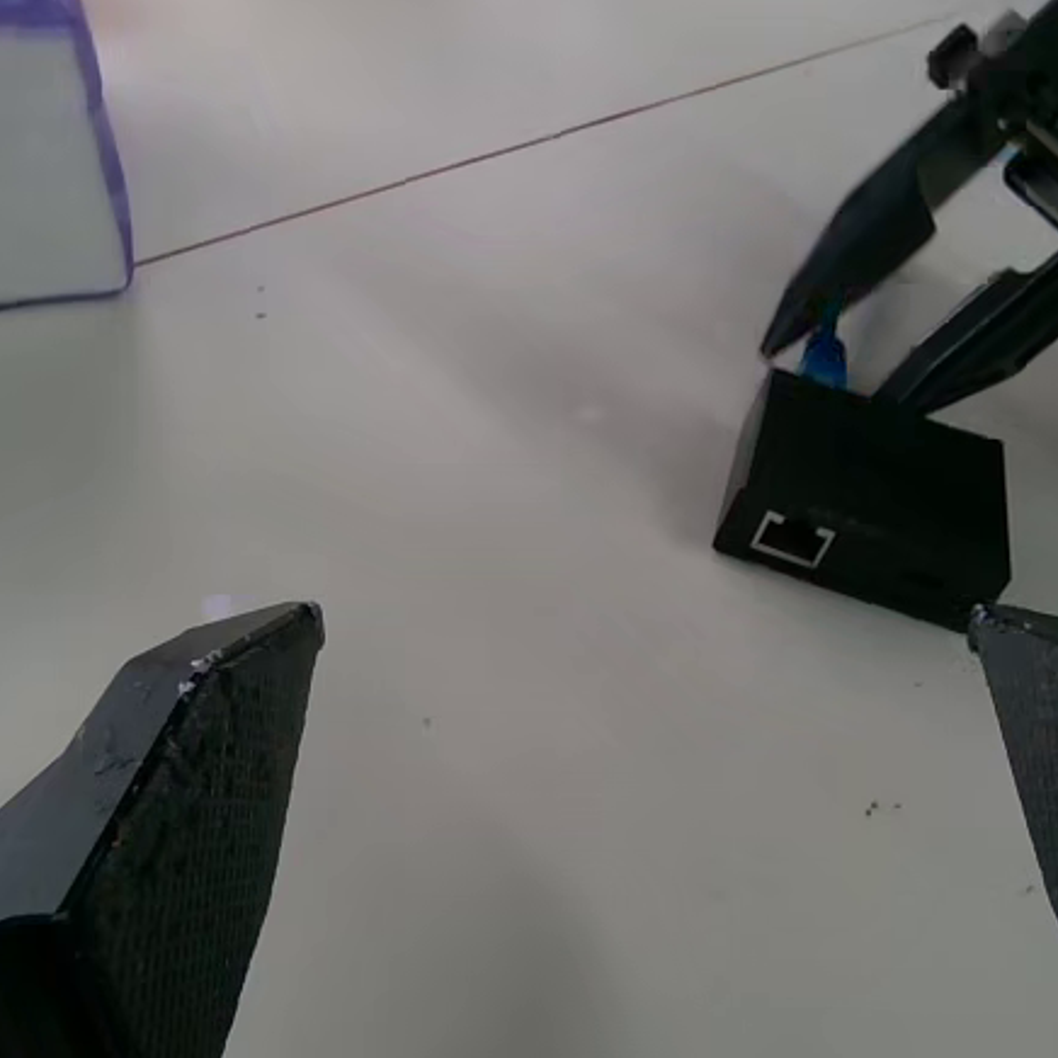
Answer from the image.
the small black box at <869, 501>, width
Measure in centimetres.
~5.8 centimetres
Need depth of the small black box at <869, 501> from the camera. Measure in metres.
~0.196 metres
